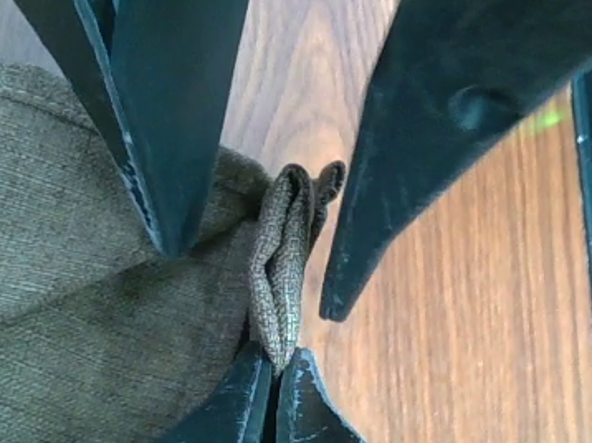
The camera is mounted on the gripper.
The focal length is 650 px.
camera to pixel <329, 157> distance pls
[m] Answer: 0.233 m.
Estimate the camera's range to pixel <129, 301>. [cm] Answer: 16.0 cm.
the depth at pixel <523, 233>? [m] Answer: 0.293 m.
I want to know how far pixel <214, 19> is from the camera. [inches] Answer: 5.0 in.
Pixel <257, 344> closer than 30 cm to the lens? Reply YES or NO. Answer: YES.
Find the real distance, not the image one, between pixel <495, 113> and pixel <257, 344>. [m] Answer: 0.081 m.
